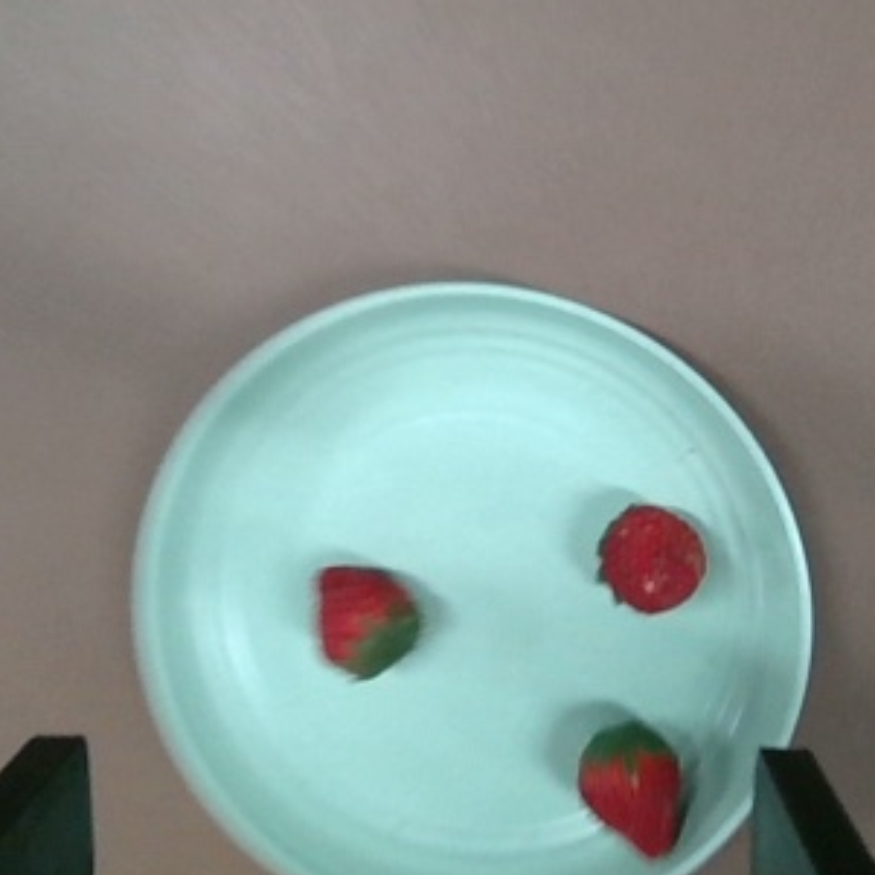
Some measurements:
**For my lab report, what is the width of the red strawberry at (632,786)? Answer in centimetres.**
Approx. 3.6 centimetres

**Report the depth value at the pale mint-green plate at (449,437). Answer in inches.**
Approx. 13.7 inches

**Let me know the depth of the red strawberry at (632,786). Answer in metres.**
Approx. 0.332 metres

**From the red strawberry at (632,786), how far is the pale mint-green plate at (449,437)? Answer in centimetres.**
Approx. 11.7 centimetres

